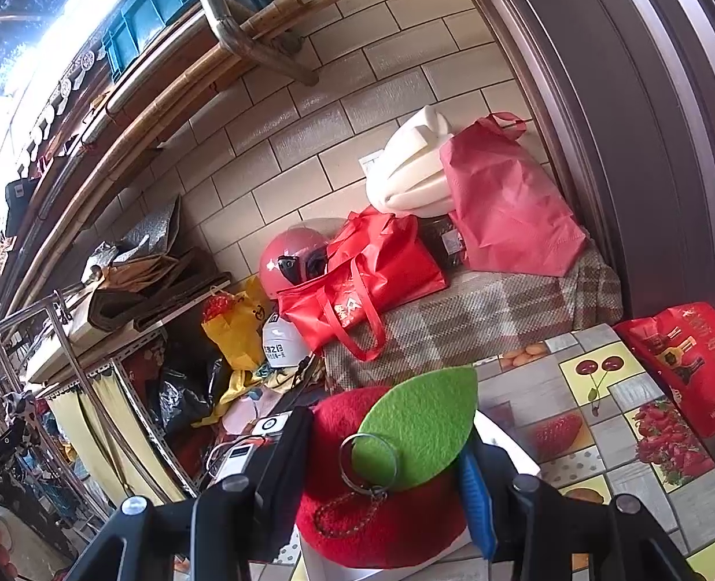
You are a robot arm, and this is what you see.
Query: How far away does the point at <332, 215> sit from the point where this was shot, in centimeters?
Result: 115.6 centimeters.
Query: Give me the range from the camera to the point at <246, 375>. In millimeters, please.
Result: Depth: 1147 millimeters.
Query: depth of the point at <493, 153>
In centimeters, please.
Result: Maybe 70.5 centimeters.
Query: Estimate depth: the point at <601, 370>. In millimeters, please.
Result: 470 millimeters, roughly.
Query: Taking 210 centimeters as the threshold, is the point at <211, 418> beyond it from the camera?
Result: No.
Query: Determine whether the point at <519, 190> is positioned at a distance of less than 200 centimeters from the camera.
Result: Yes.
